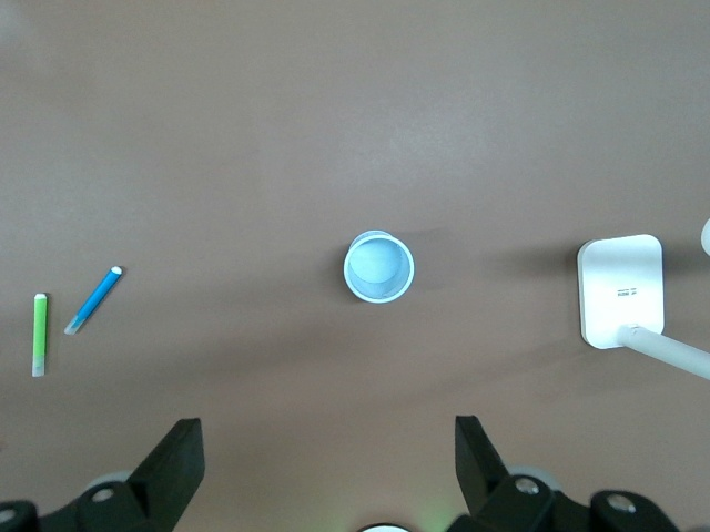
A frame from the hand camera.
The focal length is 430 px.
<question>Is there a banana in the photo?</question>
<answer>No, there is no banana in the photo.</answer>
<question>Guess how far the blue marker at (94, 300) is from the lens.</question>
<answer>Roughly 65.1 cm.</answer>
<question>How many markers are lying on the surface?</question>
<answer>There are two markers on the surface.</answer>
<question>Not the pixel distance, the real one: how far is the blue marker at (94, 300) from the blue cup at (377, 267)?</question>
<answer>Roughly 43.5 cm in a straight line.</answer>
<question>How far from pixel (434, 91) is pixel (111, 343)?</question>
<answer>Straight line: 62.5 cm.</answer>
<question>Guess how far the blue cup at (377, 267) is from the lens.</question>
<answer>64.5 cm or so.</answer>
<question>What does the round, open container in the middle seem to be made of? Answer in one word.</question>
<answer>Plastic</answer>
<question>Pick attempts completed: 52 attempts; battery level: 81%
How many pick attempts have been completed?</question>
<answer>52 pick attempts have been completed.</answer>
